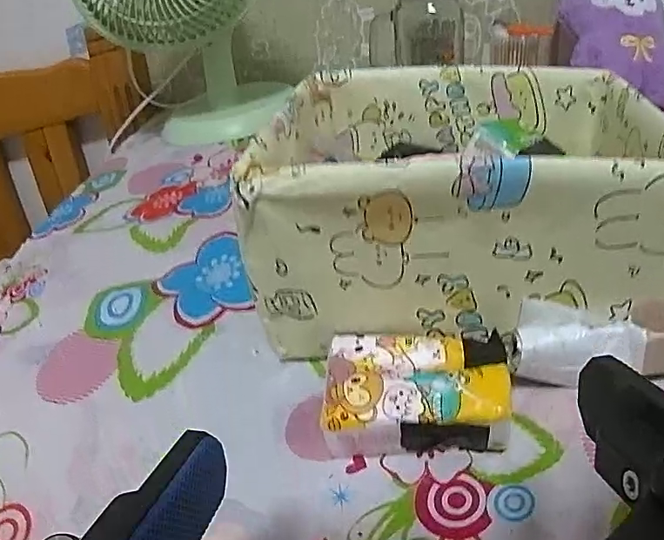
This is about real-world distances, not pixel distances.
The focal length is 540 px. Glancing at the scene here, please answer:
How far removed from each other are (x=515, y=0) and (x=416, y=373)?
22.79 inches

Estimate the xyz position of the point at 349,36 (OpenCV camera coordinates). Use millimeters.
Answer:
(12, -297, 639)

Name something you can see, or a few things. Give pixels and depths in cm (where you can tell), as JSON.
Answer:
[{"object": "yellow cartoon-print tissue pack", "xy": [418, 394], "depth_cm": 19.2}, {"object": "purple plush rabbit", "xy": [627, 23], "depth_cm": 47.9}, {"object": "glass jar", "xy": [431, 23]}, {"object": "clear plastic-wrapped roll", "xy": [579, 346]}]

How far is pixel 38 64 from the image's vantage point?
664mm

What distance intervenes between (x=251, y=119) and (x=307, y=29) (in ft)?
0.606

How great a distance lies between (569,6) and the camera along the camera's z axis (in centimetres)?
52.2

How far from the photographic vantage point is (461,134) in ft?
1.031

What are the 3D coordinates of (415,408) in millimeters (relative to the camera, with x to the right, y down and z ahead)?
(29, 50, 188)

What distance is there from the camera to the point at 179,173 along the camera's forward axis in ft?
1.582

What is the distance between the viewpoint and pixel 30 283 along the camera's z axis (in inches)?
13.90

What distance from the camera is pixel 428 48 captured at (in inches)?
19.99

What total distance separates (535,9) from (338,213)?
1.849 feet

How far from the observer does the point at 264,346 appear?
26.4 cm

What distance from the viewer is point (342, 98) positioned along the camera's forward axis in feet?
1.037

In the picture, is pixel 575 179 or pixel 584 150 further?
pixel 584 150

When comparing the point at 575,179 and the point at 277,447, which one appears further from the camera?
the point at 277,447

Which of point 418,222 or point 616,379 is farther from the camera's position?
point 418,222

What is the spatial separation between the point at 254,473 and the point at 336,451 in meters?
0.035
